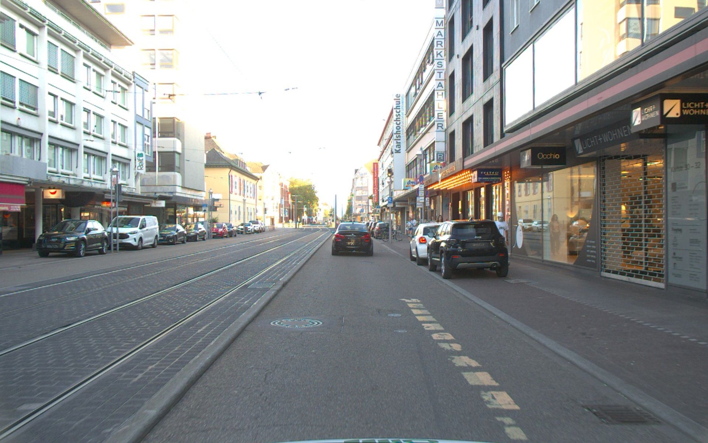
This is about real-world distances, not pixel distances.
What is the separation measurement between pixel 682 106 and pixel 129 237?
3086 centimetres

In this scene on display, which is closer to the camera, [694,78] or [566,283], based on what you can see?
[694,78]

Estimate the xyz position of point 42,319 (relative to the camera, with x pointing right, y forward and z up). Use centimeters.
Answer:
(-475, 893, -144)

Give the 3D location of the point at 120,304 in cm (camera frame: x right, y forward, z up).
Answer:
(-436, 1081, -150)

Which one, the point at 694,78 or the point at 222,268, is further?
the point at 222,268

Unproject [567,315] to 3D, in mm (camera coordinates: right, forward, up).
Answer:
(3414, 9774, -1523)

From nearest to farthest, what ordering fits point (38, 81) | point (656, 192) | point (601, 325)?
1. point (601, 325)
2. point (656, 192)
3. point (38, 81)

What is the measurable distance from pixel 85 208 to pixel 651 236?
33.7 metres

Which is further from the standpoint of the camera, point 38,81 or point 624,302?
point 38,81

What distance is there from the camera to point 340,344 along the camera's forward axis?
7497mm

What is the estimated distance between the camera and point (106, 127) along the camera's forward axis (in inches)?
1638

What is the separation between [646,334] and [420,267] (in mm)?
12627

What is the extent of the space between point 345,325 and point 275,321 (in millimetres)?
1092

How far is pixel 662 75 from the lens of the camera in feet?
30.7

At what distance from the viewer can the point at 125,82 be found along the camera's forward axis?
147ft

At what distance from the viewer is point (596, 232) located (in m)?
16.1

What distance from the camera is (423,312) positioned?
1038 cm

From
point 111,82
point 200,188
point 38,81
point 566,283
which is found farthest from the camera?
point 200,188

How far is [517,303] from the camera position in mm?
11271

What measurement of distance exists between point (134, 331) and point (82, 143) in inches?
1305

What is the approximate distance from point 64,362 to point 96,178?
37.4 m

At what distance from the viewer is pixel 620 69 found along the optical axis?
42.1ft

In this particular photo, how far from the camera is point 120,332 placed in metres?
7.87
